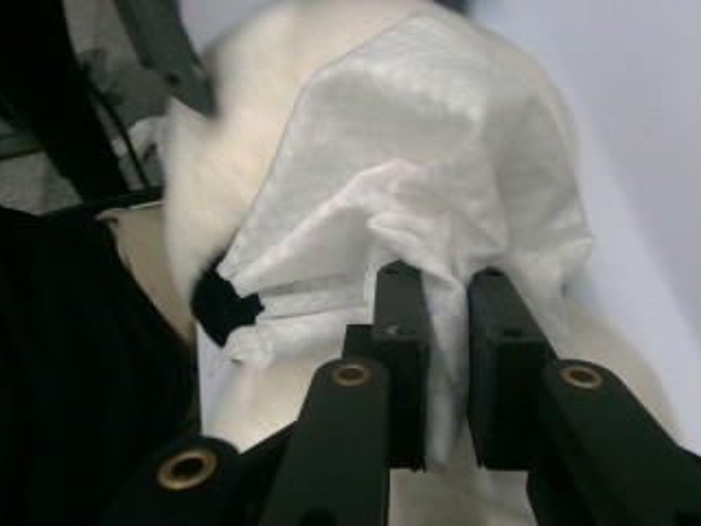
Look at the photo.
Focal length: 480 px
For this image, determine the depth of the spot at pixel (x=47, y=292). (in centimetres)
33.3 cm.
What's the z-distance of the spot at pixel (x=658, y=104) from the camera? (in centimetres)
26.7 cm.
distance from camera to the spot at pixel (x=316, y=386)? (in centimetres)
6.8 cm.
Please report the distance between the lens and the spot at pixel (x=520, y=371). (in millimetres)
71 mm.
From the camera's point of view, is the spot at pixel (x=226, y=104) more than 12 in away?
No.
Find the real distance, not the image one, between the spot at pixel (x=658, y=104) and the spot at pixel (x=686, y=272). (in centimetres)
11.1 cm.
